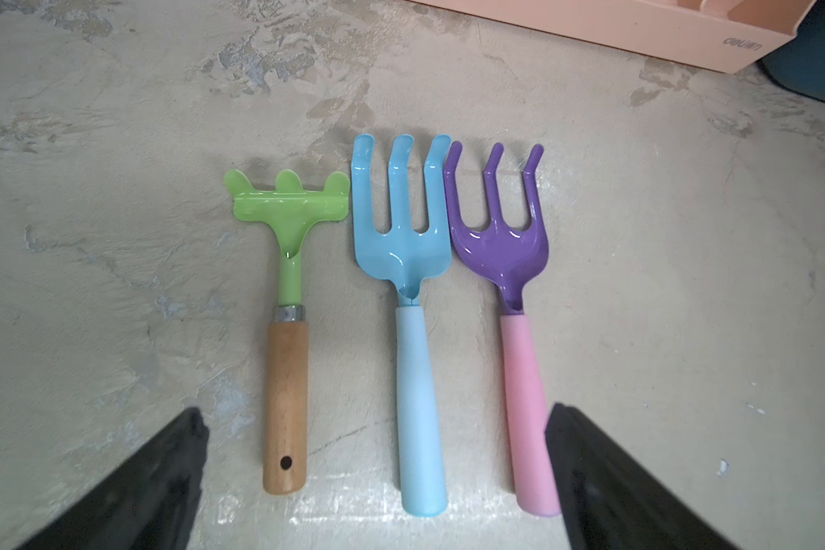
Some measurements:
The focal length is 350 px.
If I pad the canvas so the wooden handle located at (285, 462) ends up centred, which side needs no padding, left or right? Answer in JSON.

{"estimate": "right"}

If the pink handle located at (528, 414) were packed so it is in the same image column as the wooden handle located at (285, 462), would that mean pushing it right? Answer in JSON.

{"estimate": "no"}

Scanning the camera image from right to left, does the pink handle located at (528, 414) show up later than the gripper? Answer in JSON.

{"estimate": "no"}

